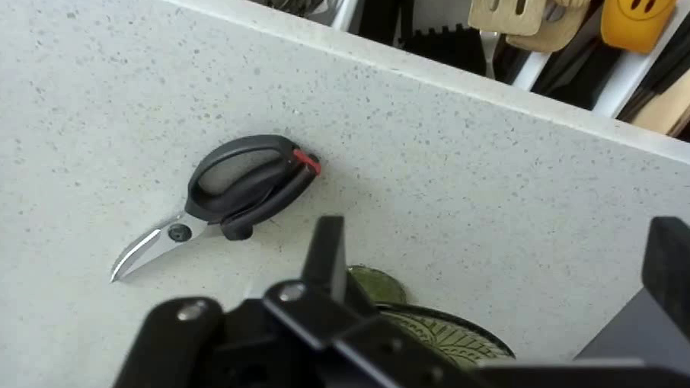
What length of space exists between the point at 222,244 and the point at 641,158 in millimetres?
359

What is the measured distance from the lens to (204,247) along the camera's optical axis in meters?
0.51

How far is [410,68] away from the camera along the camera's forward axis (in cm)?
39.6

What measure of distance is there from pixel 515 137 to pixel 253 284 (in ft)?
0.91

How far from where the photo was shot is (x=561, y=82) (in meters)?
0.54

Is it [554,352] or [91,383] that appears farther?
[91,383]

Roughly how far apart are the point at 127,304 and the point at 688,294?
52.5 cm

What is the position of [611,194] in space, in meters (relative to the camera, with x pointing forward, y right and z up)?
(0.454, 0.224, -0.001)

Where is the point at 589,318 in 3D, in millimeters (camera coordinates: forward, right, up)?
(561, 250, -128)

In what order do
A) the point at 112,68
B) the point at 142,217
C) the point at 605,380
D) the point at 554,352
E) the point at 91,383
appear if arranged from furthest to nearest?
the point at 91,383 → the point at 554,352 → the point at 142,217 → the point at 112,68 → the point at 605,380

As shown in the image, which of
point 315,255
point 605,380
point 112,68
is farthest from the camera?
point 112,68

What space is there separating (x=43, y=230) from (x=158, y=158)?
138mm

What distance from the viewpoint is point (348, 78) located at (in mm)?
392

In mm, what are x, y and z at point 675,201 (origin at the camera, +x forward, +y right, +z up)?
(457, 281, -7)

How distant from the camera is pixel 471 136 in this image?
42.1 cm

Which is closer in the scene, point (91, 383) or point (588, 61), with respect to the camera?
point (588, 61)

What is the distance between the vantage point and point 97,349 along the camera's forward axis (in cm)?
61.1

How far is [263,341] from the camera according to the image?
0.11 metres

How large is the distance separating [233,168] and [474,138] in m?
0.19

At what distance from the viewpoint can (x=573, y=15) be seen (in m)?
0.45

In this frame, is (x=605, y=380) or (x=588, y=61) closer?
(x=605, y=380)

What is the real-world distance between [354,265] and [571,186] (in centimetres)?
20.5

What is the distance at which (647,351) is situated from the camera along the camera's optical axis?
520 mm
